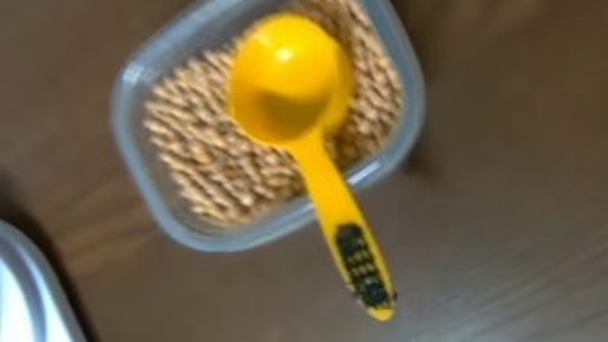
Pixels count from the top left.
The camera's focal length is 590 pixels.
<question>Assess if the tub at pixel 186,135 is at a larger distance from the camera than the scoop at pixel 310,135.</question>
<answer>Yes.</answer>
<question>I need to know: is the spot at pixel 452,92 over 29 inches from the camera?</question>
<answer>No.</answer>
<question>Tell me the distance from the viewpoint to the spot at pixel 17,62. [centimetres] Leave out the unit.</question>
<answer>44.6</answer>
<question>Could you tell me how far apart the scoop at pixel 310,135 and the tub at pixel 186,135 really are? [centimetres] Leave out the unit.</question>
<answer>8.3</answer>
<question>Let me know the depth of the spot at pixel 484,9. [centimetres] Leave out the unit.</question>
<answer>32.2</answer>
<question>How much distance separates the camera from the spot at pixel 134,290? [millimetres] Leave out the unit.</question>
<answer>421</answer>
